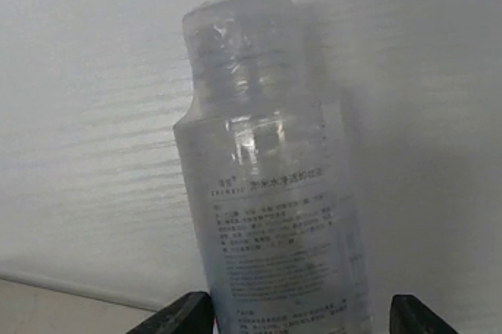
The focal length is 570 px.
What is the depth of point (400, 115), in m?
0.15
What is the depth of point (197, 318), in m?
0.13
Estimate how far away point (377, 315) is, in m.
0.17
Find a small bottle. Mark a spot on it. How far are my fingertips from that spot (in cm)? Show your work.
Where the fingertips would meet: pixel (301, 303), depth ≈ 14.9 cm
Small bottle: pixel (272, 206), depth ≈ 10.6 cm
Forward = object depth - fingertip depth = 10.6 - 14.9 = -4.3 cm
Right of the fingertips ≈ -0.4 cm
Down from the fingertips ≈ -2.3 cm
Total distance = √(forward² + right² + down²) = √((-4.3)² + (-0.4)² + (-2.3)²) = 4.9 cm
